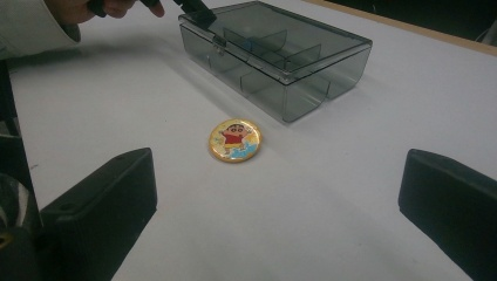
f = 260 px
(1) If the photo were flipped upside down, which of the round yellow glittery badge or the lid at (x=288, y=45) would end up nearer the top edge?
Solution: the round yellow glittery badge
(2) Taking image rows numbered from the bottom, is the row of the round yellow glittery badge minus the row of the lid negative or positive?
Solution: negative
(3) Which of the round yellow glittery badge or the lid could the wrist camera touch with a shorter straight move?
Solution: the round yellow glittery badge
